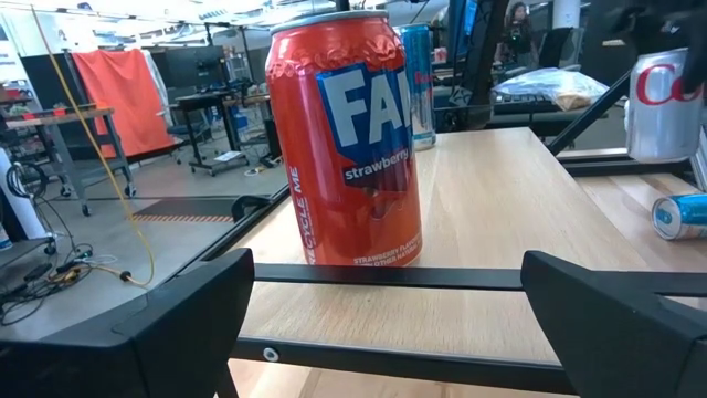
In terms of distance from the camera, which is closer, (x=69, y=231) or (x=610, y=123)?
(x=610, y=123)

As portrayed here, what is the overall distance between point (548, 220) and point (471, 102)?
1.602 ft

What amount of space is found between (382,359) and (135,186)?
5.314 meters

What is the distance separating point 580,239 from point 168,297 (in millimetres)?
194

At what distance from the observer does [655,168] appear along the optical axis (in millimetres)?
662

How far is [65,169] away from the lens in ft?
12.896

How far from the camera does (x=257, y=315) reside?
0.167 meters

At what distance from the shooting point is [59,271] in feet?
8.850

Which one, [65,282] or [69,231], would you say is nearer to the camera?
[65,282]

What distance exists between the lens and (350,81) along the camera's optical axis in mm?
168

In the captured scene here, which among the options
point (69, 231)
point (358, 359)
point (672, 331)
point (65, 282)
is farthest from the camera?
point (69, 231)

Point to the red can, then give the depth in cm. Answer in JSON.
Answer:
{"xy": [345, 139], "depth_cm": 17.6}

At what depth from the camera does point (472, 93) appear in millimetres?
646

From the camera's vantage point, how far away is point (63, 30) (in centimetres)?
469.8

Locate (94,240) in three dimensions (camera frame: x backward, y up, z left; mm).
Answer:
(-3142, -338, 2326)

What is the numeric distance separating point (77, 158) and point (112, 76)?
4.277ft

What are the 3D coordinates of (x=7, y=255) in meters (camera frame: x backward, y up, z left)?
(-2.744, -0.415, 2.706)

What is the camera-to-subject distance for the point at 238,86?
4751 mm
